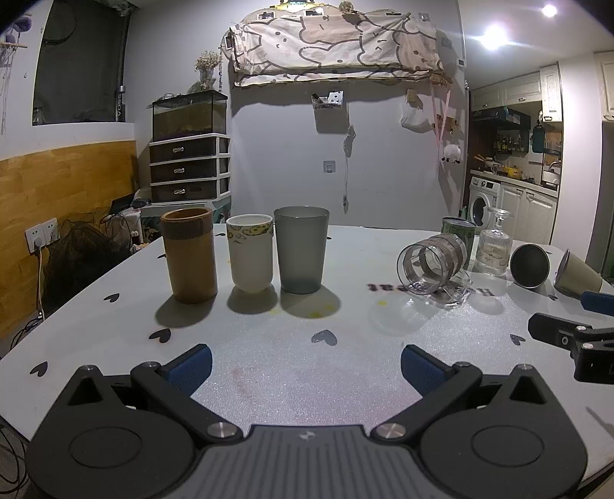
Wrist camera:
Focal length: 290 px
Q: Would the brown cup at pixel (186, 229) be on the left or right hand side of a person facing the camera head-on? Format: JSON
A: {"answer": "right"}
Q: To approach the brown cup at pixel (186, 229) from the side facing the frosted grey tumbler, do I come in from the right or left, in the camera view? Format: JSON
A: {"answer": "right"}
